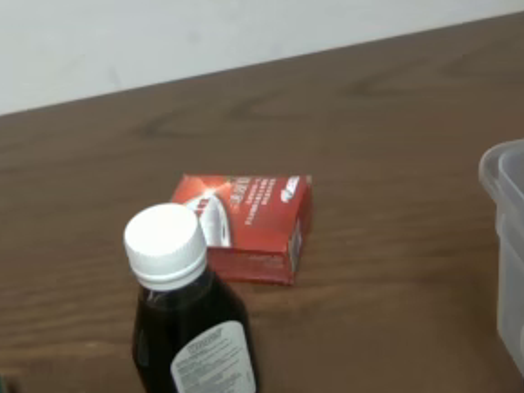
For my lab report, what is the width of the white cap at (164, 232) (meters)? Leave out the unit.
0.029

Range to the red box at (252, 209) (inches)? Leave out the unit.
13.8

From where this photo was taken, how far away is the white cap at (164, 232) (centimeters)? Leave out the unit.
22.3

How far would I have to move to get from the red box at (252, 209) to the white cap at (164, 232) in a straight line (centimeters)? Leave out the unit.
13.3

